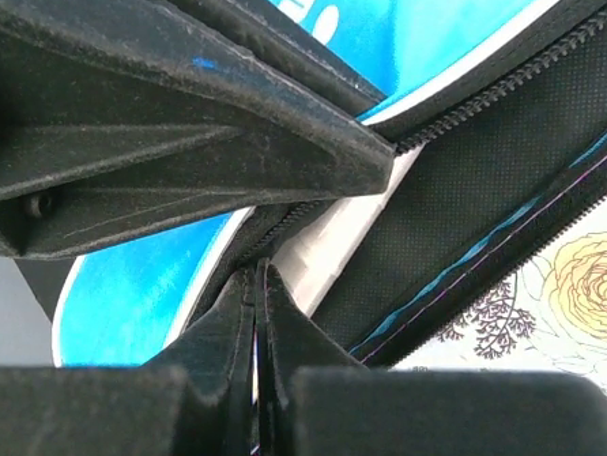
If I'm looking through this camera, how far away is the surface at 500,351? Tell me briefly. The surface at 500,351 appears at a camera distance of 7.4 inches.
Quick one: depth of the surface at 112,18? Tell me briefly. The z-distance from the camera to the surface at 112,18 is 2.7 inches.
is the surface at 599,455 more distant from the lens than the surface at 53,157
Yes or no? No.
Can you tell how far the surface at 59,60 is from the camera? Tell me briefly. Along the camera's viewing axis, the surface at 59,60 is 3.1 inches out.
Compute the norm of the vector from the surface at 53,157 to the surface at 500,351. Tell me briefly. Between the surface at 53,157 and the surface at 500,351, the distance is 6.1 inches.
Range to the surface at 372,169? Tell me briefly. Looking through the camera, the surface at 372,169 is about 4.2 inches away.
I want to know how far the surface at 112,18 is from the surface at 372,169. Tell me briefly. Taking depth into account, the surface at 112,18 and the surface at 372,169 are 2.2 inches apart.
